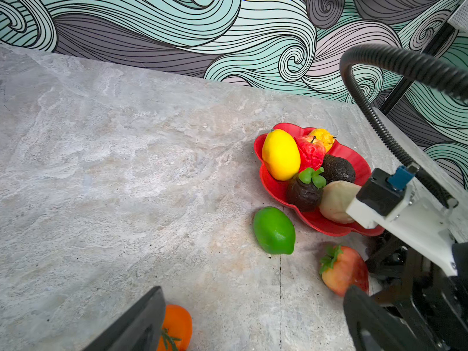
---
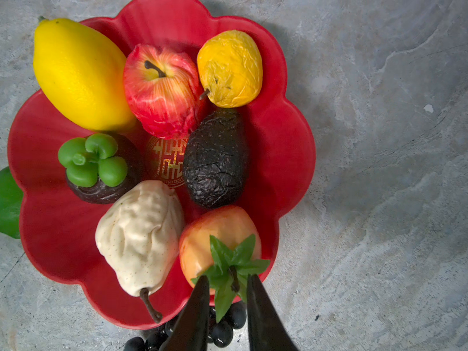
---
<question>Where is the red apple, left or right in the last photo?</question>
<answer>Left</answer>
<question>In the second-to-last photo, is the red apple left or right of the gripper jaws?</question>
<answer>Right</answer>
